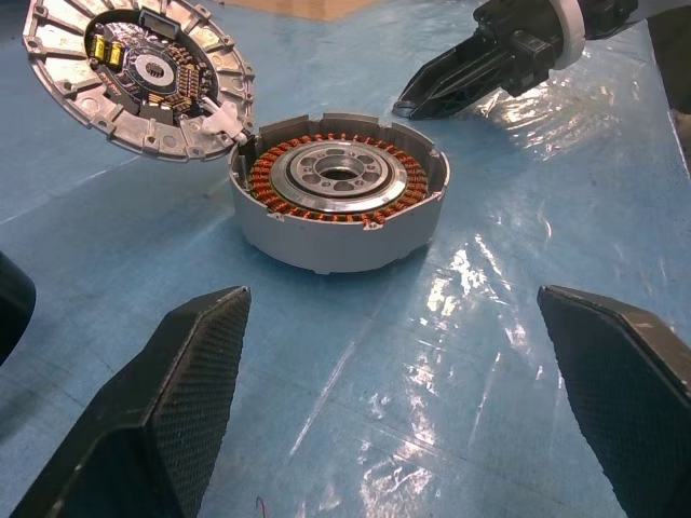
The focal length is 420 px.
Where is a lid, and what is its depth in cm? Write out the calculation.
Position in the image: (145, 70)
Endpoints: (40, 80), (252, 80)
Size in the image = 252 − 40 = 212 px
Real size ≈ 9.1 cm
Depth = focal length × real size ÷ size in the image = 420 × 9.1 ÷ 212 = 18.0 cm
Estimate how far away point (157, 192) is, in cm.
21.8
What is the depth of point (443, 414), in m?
0.14
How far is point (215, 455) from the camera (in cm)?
8.1
